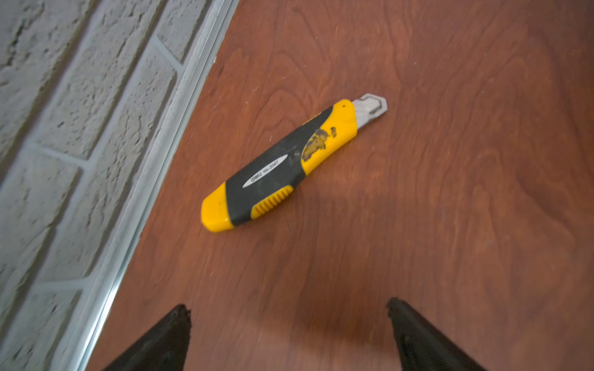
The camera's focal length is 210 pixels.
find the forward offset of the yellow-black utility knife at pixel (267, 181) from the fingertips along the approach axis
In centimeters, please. Around 7.3 centimeters.
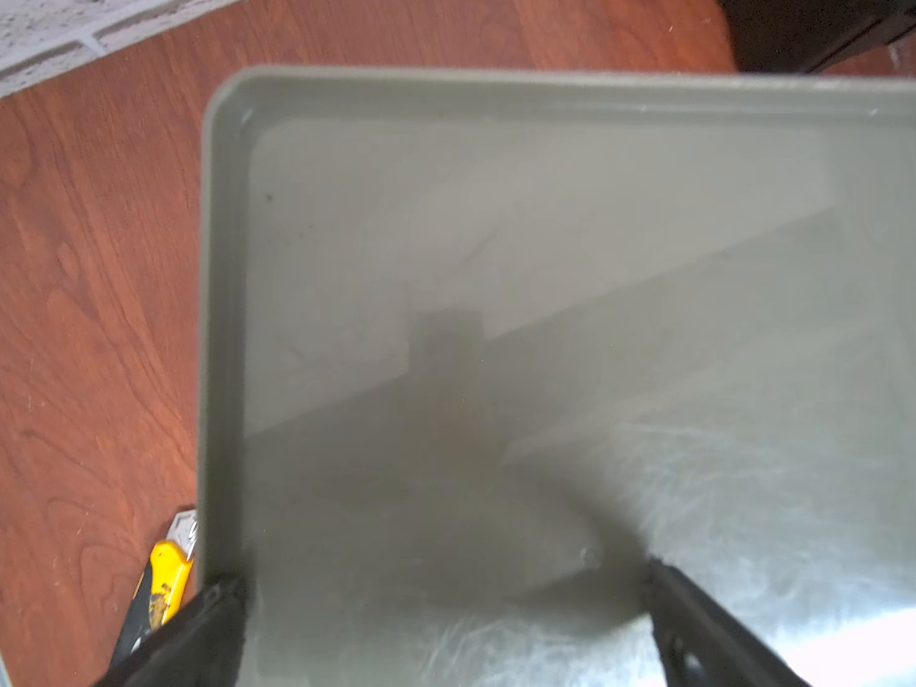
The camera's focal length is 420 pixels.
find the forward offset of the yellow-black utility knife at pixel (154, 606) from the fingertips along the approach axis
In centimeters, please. Around 12.4 centimeters.
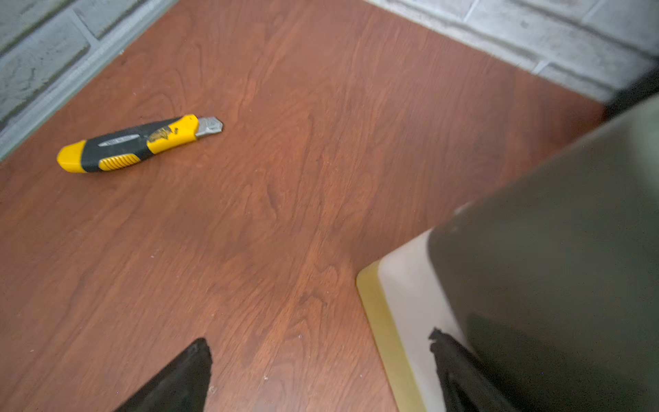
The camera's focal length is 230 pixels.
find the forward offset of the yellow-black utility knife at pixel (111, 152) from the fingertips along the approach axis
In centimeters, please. Around 17.7 centimeters.
